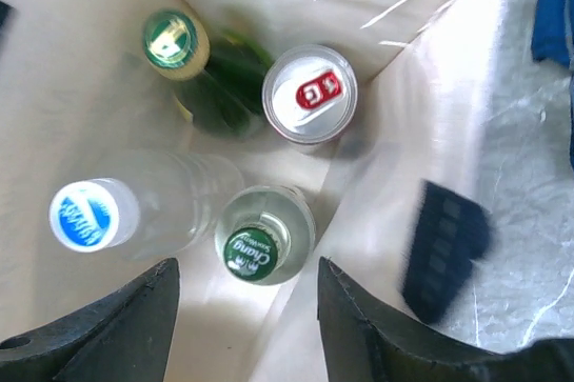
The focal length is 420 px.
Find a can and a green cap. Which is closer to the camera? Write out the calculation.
Can: at (310, 88), depth ~ 22.5 cm
Green cap: at (251, 252), depth ~ 20.3 cm
Comparison: 20.3 < 22.5
Closer to the camera: green cap
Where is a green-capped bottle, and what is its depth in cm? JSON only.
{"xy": [216, 73], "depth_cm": 22.1}
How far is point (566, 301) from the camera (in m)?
0.347
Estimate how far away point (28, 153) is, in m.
0.173
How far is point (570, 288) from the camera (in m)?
0.346
